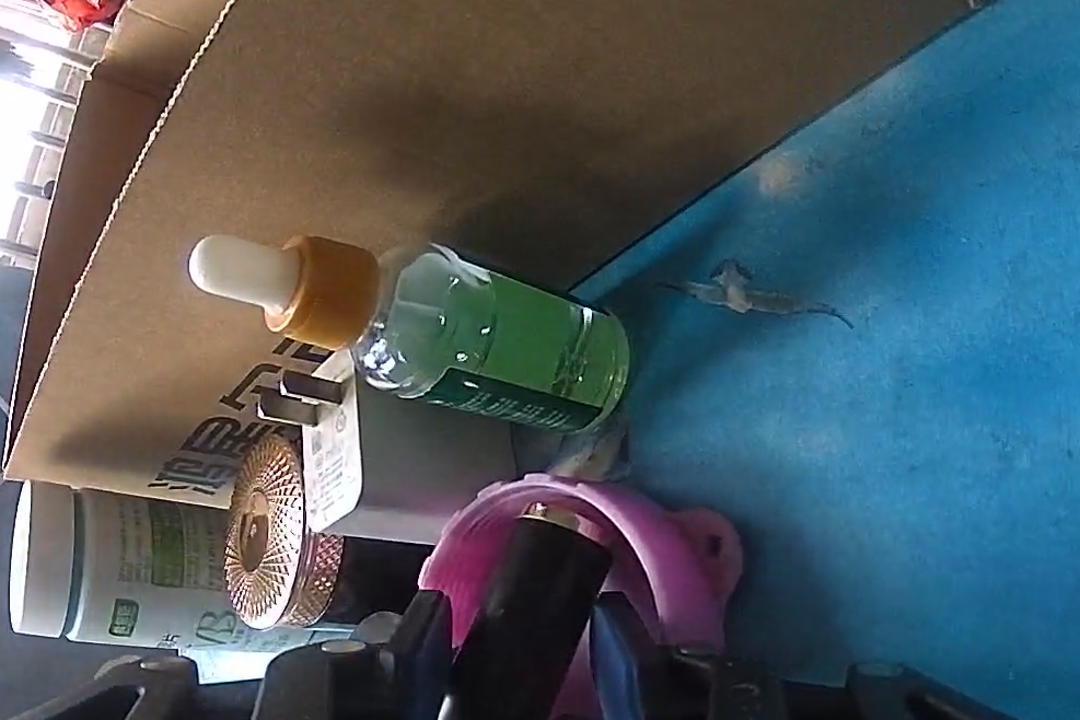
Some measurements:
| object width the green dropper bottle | 31 mm |
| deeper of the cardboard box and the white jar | The white jar |
